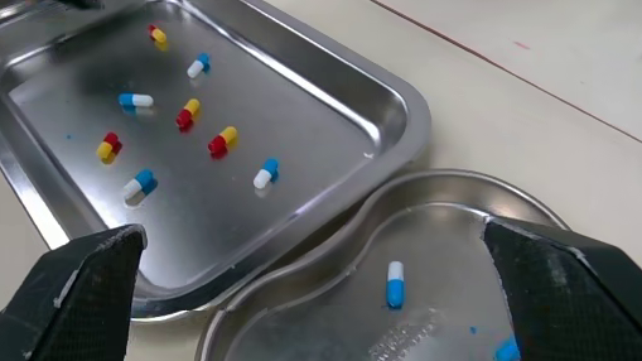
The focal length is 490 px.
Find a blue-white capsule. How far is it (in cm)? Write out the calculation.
Pixel: (395, 292)
Endpoints: (395, 261), (395, 308)
Size in pixels = 308 - 261 = 47 px
Actual size ≈ 2.3 cm
Distance = focal length · actual size / size in pixels = 490 · 2.3 / 47 = 24.0 cm
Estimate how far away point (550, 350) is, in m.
0.080
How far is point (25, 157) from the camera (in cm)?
29.3
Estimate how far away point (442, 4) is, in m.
0.377
